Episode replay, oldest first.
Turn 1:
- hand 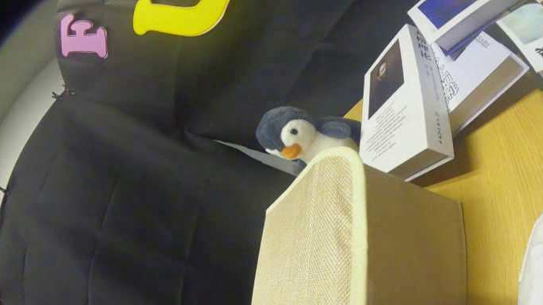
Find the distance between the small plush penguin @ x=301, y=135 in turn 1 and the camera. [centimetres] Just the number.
43.0
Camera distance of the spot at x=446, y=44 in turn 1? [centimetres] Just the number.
23.9
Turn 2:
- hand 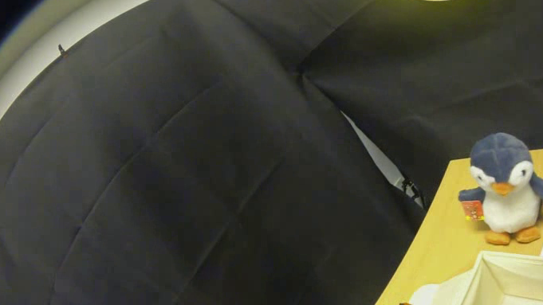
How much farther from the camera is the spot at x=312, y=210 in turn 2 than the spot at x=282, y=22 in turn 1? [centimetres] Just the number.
25.7
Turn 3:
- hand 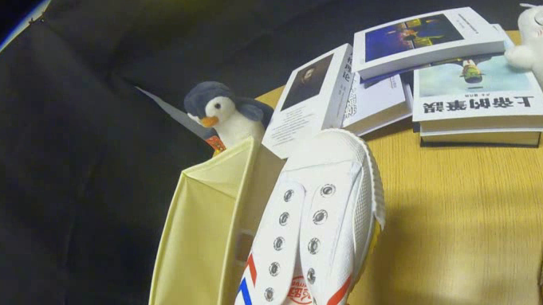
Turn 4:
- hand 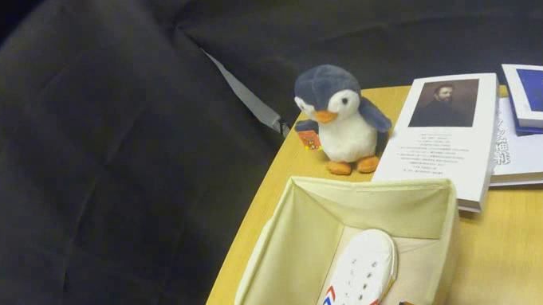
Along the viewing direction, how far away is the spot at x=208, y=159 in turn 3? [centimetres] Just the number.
124.7
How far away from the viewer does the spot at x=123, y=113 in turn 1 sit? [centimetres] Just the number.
109.5
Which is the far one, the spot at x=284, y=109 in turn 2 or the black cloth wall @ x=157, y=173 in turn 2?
spot at x=284, y=109 in turn 2
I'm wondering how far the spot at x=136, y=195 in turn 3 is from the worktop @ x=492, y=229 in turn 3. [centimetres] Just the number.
110.5
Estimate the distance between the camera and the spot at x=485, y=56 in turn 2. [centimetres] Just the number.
43.5
